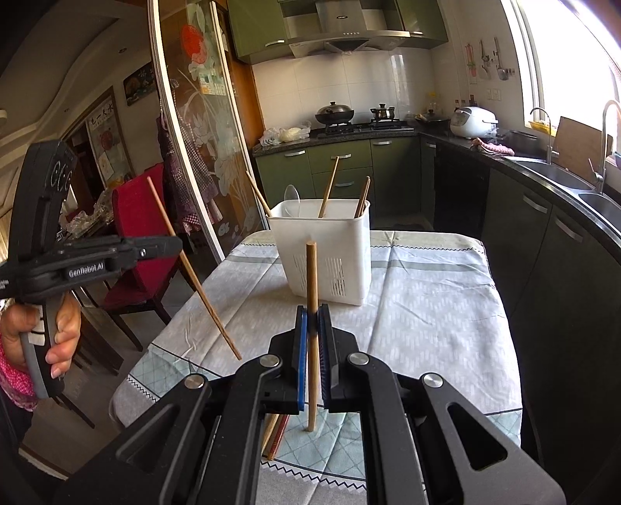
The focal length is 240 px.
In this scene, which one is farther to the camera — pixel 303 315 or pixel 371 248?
pixel 371 248

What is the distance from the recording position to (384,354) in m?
0.289

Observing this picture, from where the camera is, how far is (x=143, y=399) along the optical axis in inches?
10.45

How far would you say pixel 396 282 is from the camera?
397mm

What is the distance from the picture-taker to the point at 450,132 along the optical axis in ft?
4.260

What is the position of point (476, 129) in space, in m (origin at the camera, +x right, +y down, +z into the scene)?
(1.007, -0.763, 1.017)

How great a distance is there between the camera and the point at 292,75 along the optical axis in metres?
1.716

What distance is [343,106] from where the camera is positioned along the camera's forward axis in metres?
1.623

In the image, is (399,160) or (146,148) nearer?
(399,160)

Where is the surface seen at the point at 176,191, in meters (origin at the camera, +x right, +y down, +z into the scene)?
(-0.740, -0.365, 1.160)

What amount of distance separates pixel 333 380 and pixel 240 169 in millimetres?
1607

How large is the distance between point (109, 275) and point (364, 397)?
0.155 m

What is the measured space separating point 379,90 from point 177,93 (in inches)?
69.24

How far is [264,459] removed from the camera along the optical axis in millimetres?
196

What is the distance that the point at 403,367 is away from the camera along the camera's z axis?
10.51 inches

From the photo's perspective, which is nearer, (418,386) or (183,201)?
(418,386)

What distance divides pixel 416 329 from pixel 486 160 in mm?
927

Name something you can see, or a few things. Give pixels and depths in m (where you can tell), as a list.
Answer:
- sliding glass door (202, 128)
- light wooden chopstick (311, 295)
- red chair (142, 210): 0.920 m
